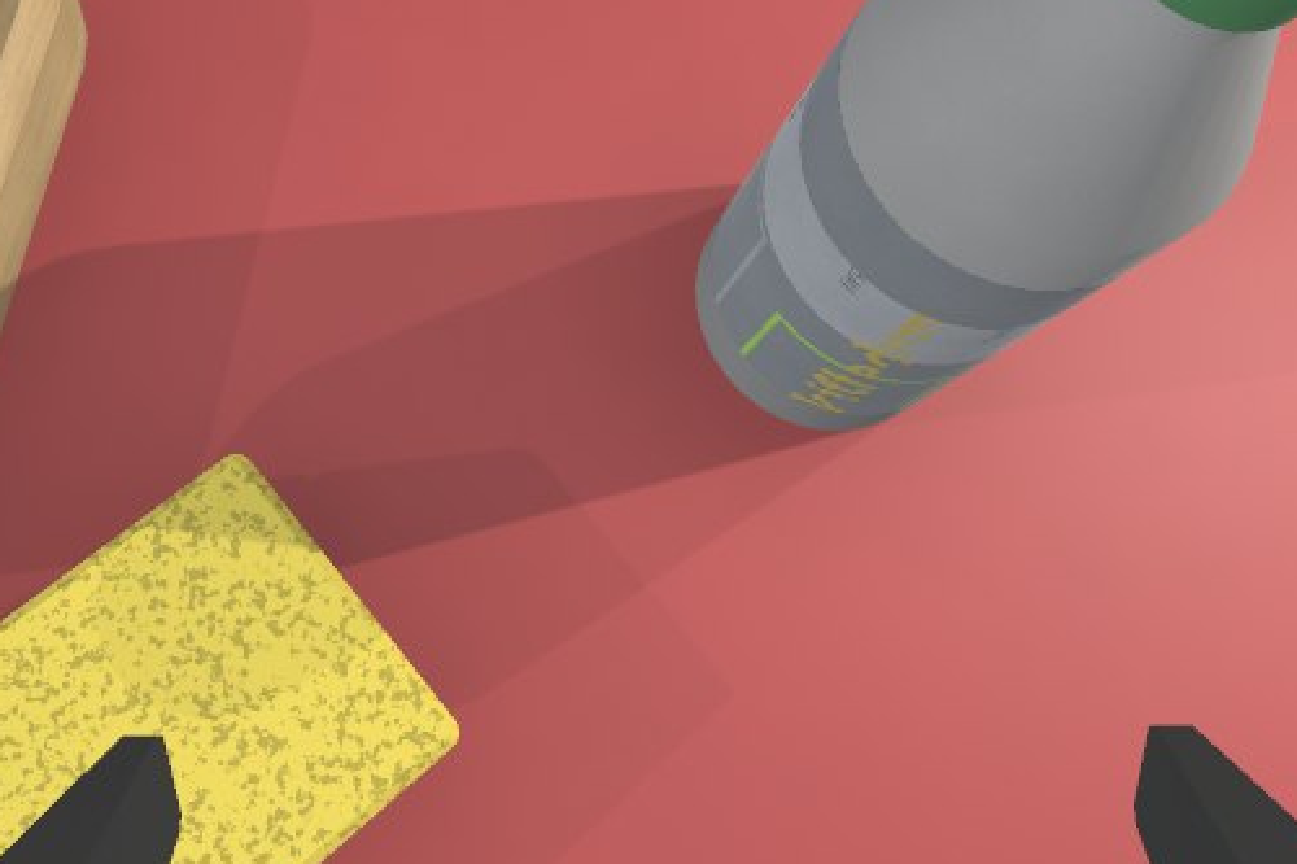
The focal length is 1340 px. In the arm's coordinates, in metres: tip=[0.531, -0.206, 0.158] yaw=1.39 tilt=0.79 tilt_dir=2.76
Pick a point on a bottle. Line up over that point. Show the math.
Bottle: at (1044, 92)
Spot straight below the gripper: (515, 758)
Gap right in the picture ≈ 0.053 m
Gap up in the picture ≈ 0.082 m
Picture right, in the arm's axes = (cos(yaw), sin(yaw)) = (cos(1.39), sin(1.39)) = (0.180, 0.984)
Picture up, in the arm's axes = (-sin(yaw), cos(yaw)) = (-0.984, 0.180)
Move = gap right * picture right + gap up * picture up = 0.053 * (0.180, 0.984) + 0.082 * (-0.984, 0.180) = (-0.071, 0.067) m
Target = tip + move = (0.531, -0.206) + (-0.071, 0.067) = (0.460, -0.139) m
Distance to move = sqrt((-0.071)^2 + 0.067^2) = 0.098 m
Lined up before moving (within 0.02 m)? 0.098 >= 0.02, so no
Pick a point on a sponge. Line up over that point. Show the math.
Sponge: at (105, 662)
Spot straight below the gripper: (515, 758)
Gap right in the picture ≈ -0.072 m
Gap up in the picture ≈ 0.016 m
Picture right, in the arm's axes = (cos(yaw), sin(yaw)) = (cos(1.39), sin(1.39)) = (0.180, 0.984)
Picture up, in the arm's axes = (-sin(yaw), cos(yaw)) = (-0.984, 0.180)
Move = gap right * picture right + gap up * picture up = -0.072 * (0.180, 0.984) + 0.016 * (-0.984, 0.180) = (-0.029, -0.068) m
Target = tip + move = (0.531, -0.206) + (-0.029, -0.068) = (0.502, -0.274) m
Distance to move = sqrt((-0.029)^2 + (-0.068)^2) = 0.074 m
Lined up before moving (within 0.02 m)? 0.074 >= 0.02, so no
